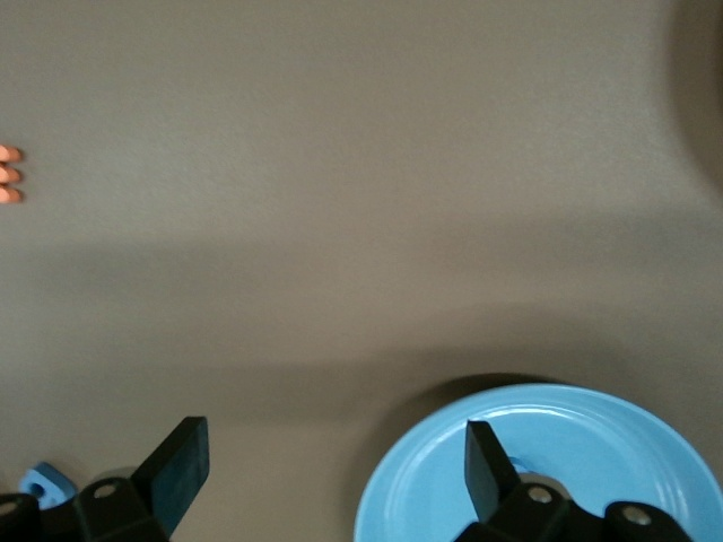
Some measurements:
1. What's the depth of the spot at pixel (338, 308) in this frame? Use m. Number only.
0.248
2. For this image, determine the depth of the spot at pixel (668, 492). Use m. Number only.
0.237
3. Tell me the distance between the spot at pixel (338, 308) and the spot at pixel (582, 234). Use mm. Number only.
137
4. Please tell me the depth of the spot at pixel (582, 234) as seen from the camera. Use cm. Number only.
23.0
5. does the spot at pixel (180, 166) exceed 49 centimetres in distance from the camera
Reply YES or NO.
NO
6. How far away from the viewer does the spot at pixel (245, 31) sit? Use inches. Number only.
9.0
